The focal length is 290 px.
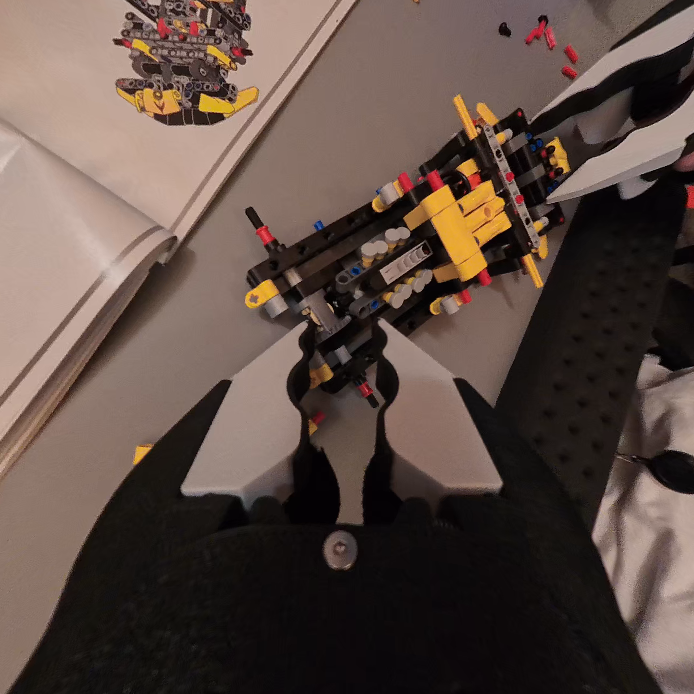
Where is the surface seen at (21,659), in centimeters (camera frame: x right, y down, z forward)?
(-13.2, 12.7, 11.8)

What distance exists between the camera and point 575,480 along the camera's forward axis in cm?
20.4

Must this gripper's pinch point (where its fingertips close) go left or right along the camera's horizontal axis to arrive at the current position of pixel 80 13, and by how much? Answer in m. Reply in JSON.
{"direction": "left", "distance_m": 0.123}

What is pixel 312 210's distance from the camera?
174mm

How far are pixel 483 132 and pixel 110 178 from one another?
19.3 cm

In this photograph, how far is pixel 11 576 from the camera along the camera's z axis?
0.119 meters

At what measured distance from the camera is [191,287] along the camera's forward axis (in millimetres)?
149

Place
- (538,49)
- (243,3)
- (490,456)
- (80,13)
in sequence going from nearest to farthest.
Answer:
(490,456)
(80,13)
(243,3)
(538,49)

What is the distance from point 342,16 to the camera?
18.5 centimetres

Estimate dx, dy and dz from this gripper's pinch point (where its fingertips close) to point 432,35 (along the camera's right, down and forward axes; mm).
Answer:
(63, -214, 62)

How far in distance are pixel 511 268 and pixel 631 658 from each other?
0.188 metres

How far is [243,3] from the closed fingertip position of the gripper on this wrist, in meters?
0.188

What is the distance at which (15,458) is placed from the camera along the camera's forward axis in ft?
0.396

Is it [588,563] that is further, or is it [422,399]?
[422,399]

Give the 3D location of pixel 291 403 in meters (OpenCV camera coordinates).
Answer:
(-0.016, 0.017, 0.084)

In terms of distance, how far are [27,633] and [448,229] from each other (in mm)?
250

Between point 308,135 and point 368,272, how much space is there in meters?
0.100

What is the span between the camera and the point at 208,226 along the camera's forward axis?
153 millimetres

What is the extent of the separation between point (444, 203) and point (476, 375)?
0.414 ft

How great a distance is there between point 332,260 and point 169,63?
0.128 metres

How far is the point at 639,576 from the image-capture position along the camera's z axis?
235 mm

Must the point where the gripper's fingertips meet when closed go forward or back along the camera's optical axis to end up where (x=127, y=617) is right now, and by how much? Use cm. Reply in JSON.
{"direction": "back", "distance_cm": 11.0}

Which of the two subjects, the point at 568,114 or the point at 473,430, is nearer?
the point at 473,430

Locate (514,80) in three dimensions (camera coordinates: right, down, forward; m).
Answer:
(0.140, -0.223, 0.243)

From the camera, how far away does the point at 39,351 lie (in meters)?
0.114

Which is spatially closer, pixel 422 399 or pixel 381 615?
pixel 381 615

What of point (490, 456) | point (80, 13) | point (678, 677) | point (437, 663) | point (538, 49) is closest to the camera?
point (437, 663)
